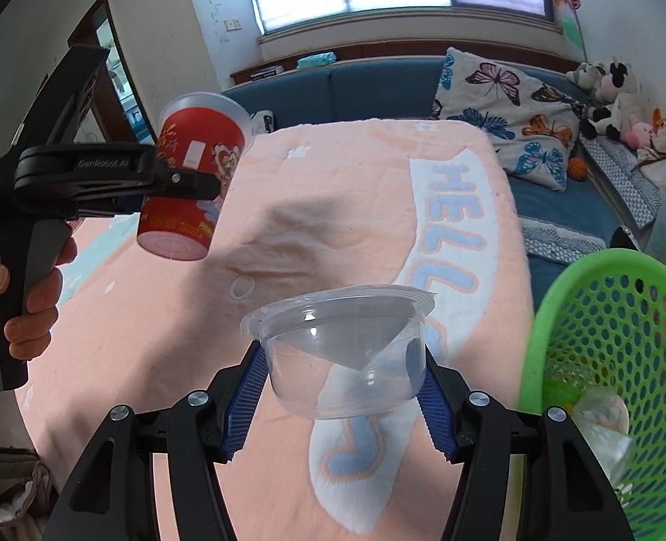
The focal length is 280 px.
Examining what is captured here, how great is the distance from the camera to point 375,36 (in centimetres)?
130.7

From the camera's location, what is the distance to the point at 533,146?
716 millimetres

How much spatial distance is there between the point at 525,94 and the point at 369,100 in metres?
0.64

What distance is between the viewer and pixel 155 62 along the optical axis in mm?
1212

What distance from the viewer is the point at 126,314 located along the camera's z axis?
0.25 meters

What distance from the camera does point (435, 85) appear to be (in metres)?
0.89

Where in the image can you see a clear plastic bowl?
(340, 342)

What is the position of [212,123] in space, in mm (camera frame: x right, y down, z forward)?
(-89, -108, 175)

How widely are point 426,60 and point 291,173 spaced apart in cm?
97.2

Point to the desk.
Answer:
[151, 342]

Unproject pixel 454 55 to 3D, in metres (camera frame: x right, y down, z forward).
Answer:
(0.452, -0.807, 0.767)

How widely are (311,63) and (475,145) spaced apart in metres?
1.20

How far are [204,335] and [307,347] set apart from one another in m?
0.16

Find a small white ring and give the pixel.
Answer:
(242, 289)

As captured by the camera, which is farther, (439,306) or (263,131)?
(263,131)

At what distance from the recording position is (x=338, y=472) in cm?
12.8

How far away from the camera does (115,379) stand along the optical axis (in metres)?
0.19

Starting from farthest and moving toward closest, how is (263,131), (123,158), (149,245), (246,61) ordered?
(246,61), (263,131), (149,245), (123,158)

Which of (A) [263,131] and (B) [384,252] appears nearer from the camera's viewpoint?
(B) [384,252]

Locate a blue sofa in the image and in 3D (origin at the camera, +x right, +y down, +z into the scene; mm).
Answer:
(373, 93), at (164, -740, 1014)

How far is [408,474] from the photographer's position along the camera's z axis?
0.391 feet

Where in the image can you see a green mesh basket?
[621,342]
